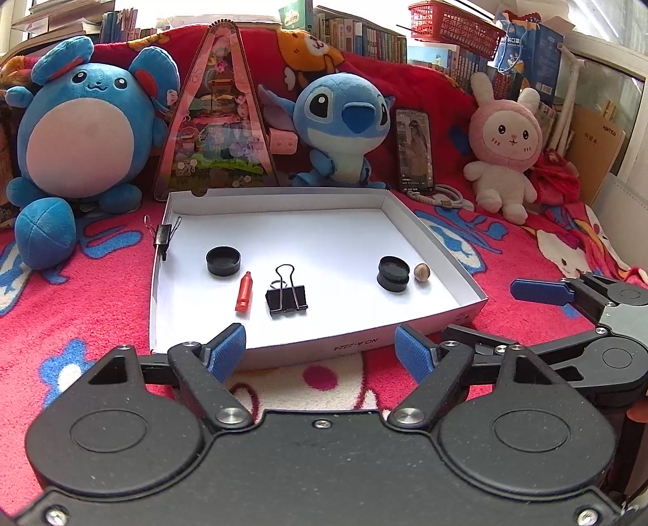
Q: Depth of the spot at pixel [66, 318] from the viewer (centimetres)?
A: 19.0 cm
Q: In this image, is the spot at pixel [264, 368] over 30 cm away from the camera? Write 1 for yes and 0 for no.
A: 0
Q: In three-dimensional space, how far apart are the spot at pixel [533, 127] and the spot at pixel [397, 435] (centimetres)?
A: 64.5 cm
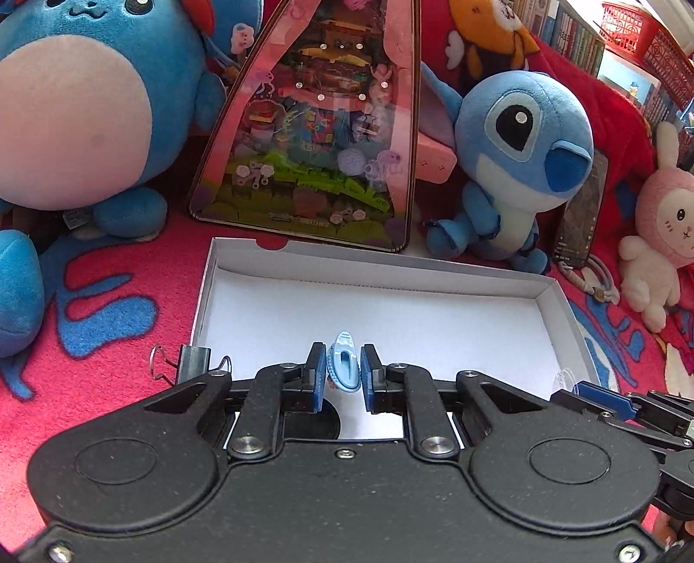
Q: Depth of the spot at pixel [349, 267] from the viewer (centimetres)?
A: 22.0 cm
Q: In this image, is the spot at pixel [397, 130] over 34 cm away from the camera? Write 1 for yes and 0 for no.
A: 0
Q: In three-dimensional space, how far apart are the spot at pixel [469, 305] and the spot at pixel [394, 390] (centimetres)?
A: 17.6 cm
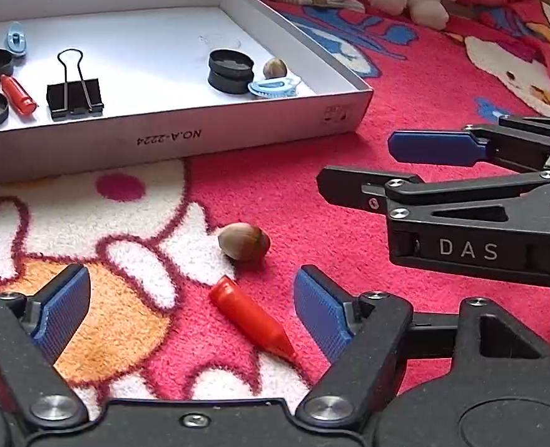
Q: Depth of the spot at pixel [408, 286] from the viewer (centimetres)?
A: 23.6 cm
Q: In this image, is the spot at pixel [531, 131] over 9 cm away from the camera? Write 1 for yes and 0 for no.
A: 1
Q: In three-dimensional space, how far apart are the spot at pixel [408, 286] and the spot at pixel [41, 390] (centimetres)?
A: 20.3 cm
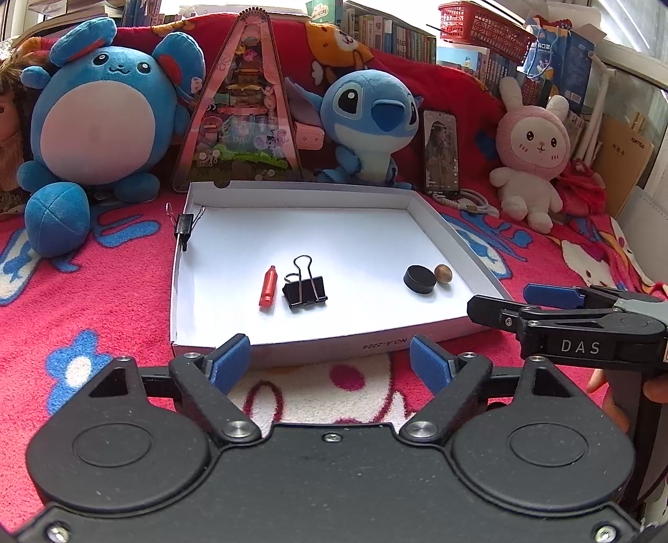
Q: Depth of the spot at pixel [386, 41] from the viewer (centimetres)?
A: 46.6 cm
Q: In this image, is the spot at pixel [190, 279] over 50 cm away from the camera? Write 1 for yes and 0 for no.
A: 0
Q: In three-dimensional space, how far apart are the spot at pixel [386, 41] and the spot at pixel [331, 280] (centimetres)?
A: 47.1 cm
